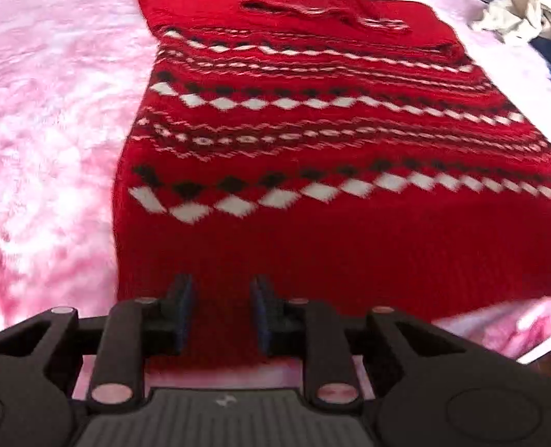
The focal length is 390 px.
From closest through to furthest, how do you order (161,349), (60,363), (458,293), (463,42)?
(60,363) < (161,349) < (458,293) < (463,42)

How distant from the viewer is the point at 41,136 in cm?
22.0

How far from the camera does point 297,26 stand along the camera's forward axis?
1.162 feet

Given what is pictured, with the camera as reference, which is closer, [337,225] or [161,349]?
[161,349]

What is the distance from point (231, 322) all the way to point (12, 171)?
16.5 centimetres

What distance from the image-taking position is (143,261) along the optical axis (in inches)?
6.57

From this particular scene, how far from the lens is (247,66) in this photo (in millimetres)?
291

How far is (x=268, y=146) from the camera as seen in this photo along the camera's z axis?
23.2cm

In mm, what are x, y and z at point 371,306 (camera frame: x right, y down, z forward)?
(46, 40, 179)

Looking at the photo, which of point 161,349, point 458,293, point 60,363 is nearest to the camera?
point 60,363

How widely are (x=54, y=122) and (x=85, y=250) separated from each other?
0.379 feet

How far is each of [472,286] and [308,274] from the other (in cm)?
9.8

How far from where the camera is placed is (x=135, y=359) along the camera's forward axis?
73 mm

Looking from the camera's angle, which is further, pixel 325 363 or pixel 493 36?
pixel 493 36

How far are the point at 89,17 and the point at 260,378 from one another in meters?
0.422

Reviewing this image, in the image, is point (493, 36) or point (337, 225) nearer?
point (337, 225)

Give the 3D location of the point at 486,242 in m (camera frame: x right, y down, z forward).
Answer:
(0.133, 0.014, 0.217)

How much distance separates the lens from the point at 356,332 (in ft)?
0.324

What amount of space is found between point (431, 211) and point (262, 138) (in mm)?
114

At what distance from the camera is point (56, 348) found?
0.072m

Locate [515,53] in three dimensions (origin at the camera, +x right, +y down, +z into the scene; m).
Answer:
(0.433, -0.283, 0.538)

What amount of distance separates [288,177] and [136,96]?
135 millimetres

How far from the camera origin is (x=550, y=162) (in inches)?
11.33
